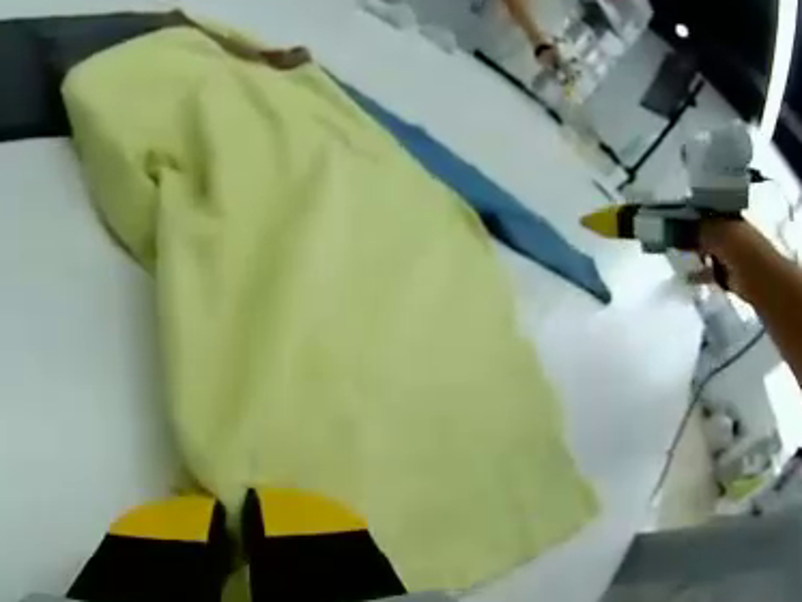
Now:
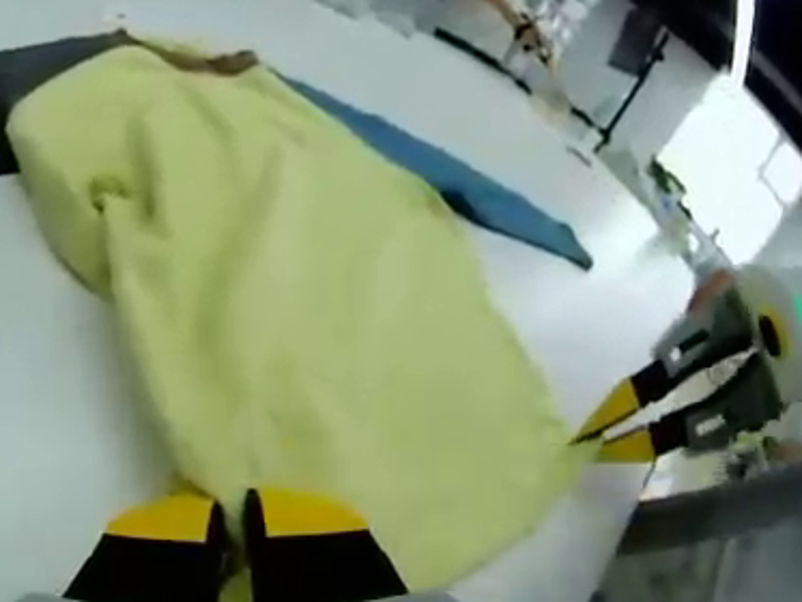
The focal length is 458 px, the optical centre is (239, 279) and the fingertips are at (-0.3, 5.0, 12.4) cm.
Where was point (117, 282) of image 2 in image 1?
[162, 259]
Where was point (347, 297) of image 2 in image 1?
[387, 303]
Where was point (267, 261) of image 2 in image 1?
[309, 255]
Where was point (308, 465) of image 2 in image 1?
[319, 467]
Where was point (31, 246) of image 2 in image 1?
[77, 211]
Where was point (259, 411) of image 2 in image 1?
[278, 409]
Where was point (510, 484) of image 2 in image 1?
[515, 507]
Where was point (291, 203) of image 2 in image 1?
[339, 203]
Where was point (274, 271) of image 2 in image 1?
[315, 267]
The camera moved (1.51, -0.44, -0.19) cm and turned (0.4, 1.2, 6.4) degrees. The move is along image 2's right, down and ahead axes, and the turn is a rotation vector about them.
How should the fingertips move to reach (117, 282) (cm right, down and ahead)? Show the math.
Same point in image 1: (162, 259)
Lens distortion: too large to triangulate
Depth by eye ≈ 16.2 cm
Right of the camera = (x - centre x) * depth / focal length = (117 - 239) * 16.2 / 458 = -4.3 cm
Down from the camera = (y - centre y) * depth / focal length = (282 - 279) * 16.2 / 458 = 0.1 cm
Offset = (right, down, depth) - fingertips = (-4.3, 0.1, 16.2) - (-0.3, 5.0, 12.4) = (-4.0, -4.9, 3.8) cm
Is that point where the fingertips would close? no
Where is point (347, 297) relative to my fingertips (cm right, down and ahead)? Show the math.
Same point in image 1: (387, 303)
Lens distortion: too large to triangulate
Depth by eye ≈ 21.0 cm
Right of the camera = (x - centre x) * depth / focal length = (347 - 239) * 21.0 / 458 = 5.0 cm
Down from the camera = (y - centre y) * depth / focal length = (297 - 279) * 21.0 / 458 = 0.8 cm
Offset = (right, down, depth) - fingertips = (5.0, 0.8, 21.0) - (-0.3, 5.0, 12.4) = (5.3, -4.2, 8.6) cm
Is that point where the fingertips would close? no
